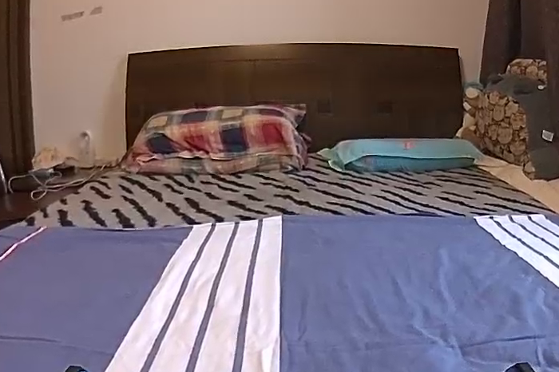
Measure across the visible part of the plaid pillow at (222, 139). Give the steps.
True size ~ 63.3 cm
Edge pixels: (133, 144), (302, 136)
Apparent size = sqrt((302 - 133)**2 + (144 - 136)**2) = 169 px
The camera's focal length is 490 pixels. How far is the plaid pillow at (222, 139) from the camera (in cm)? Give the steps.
Distance = focal length * true size / apparent size = 490 * 63.3 / 169 = 183.5 cm
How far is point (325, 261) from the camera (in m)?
0.846
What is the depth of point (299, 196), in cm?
136.6
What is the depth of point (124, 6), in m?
2.021
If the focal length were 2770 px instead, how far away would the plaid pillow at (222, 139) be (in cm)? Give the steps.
Distance = focal length * true size / apparent size = 2770 * 63.3 / 169 = 1037.5 cm
